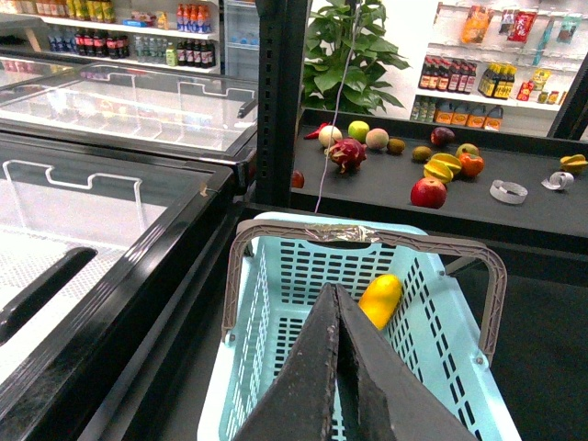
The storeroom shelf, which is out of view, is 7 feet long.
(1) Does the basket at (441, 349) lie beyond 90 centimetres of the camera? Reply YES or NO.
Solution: NO
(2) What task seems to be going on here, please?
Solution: Moving fruit to or from a basket.
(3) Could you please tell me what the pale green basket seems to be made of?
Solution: It seems to be made of plastic.
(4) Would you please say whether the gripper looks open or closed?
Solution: The gripper looks closed, or very nearly so.
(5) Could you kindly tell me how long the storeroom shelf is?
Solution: 7 feet
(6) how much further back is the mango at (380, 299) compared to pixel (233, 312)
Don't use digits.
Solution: twenty-two centimetres
